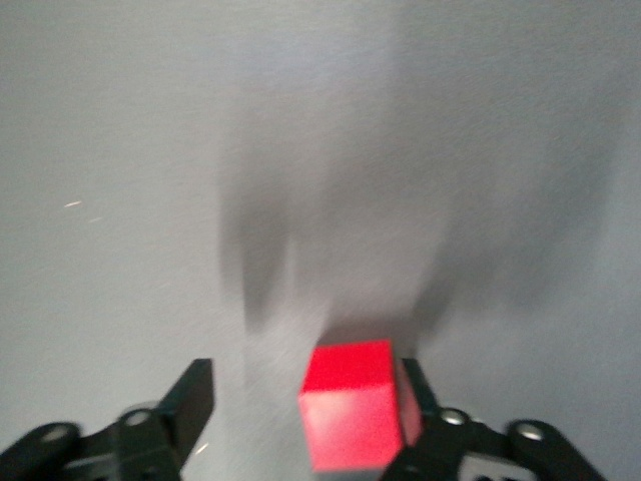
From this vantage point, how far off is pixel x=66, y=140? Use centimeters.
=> 17.1 centimetres
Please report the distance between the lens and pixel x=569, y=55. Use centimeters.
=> 14.3 centimetres
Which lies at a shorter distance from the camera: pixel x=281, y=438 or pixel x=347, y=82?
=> pixel x=347, y=82
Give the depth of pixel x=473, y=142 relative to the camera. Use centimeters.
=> 15.3 centimetres
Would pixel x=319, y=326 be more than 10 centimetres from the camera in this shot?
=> yep
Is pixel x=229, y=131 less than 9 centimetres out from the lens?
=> nope
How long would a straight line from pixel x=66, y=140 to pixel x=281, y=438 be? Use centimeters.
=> 17.0 centimetres
